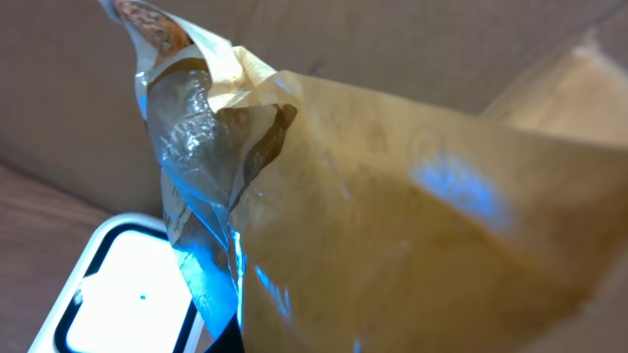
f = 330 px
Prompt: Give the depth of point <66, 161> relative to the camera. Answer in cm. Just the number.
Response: 29.1

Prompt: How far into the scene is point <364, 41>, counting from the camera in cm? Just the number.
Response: 17.2

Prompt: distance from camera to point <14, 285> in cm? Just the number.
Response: 23.9

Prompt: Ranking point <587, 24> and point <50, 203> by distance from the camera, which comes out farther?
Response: point <50, 203>

